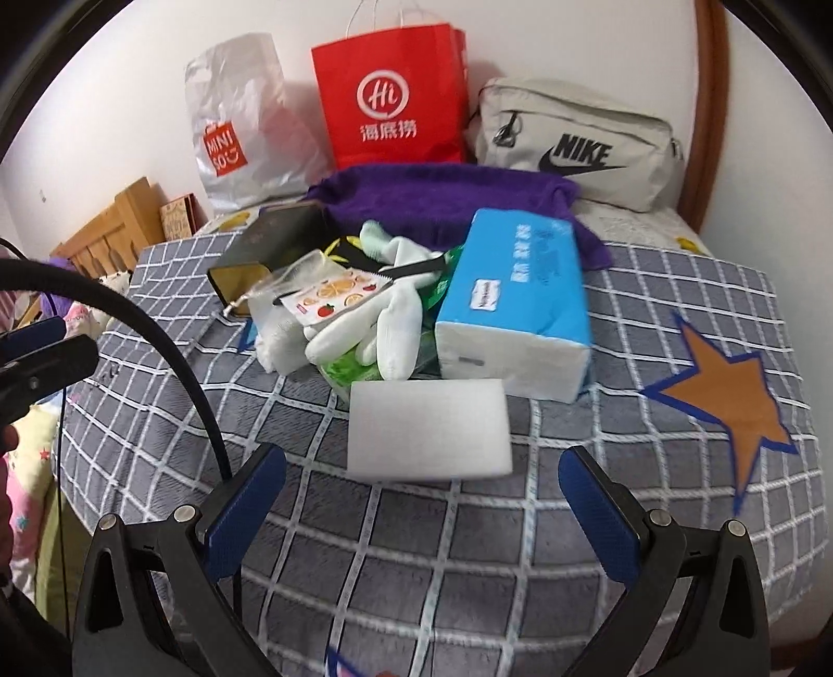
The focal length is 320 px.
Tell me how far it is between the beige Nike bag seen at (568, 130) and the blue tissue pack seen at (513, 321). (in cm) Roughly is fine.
40
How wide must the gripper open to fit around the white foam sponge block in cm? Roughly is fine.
5
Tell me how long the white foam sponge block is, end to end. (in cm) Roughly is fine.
8
